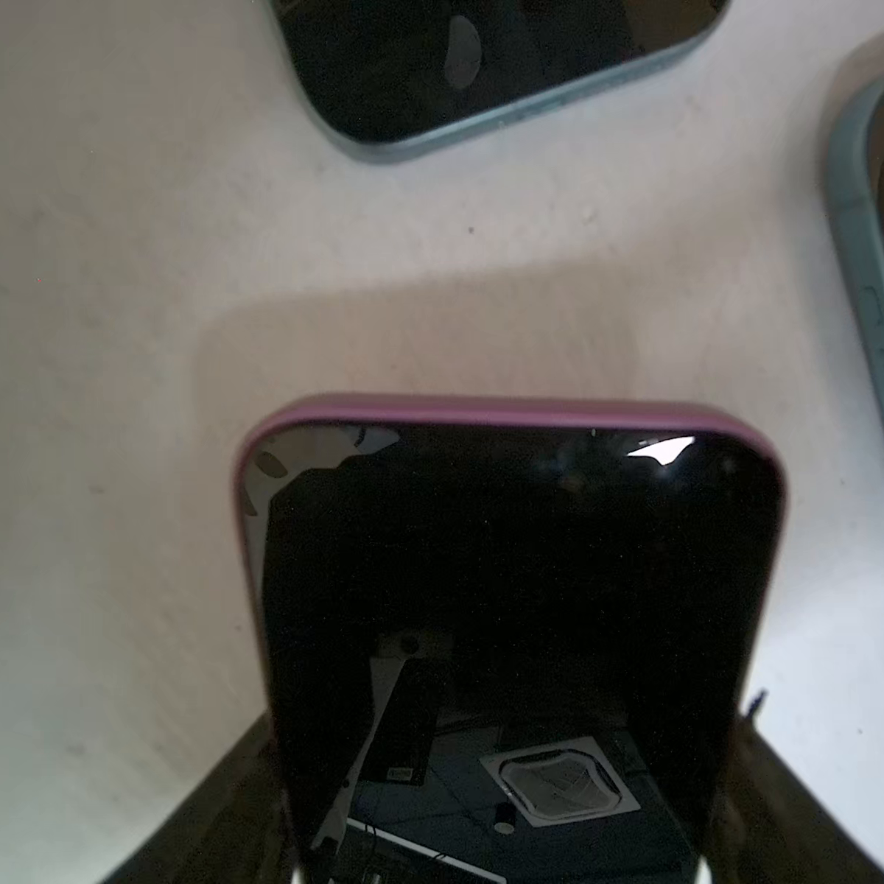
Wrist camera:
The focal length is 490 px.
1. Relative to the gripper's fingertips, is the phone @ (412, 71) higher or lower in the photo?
The phone @ (412, 71) is higher in the photo.
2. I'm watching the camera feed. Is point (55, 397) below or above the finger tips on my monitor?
In the camera image, point (55, 397) is above the finger tips.
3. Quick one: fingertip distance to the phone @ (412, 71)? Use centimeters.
10.5 cm away.
